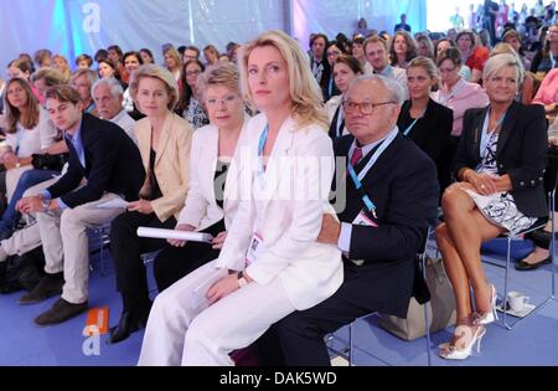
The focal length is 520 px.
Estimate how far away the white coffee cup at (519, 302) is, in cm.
291.1
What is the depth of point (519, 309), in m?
2.910
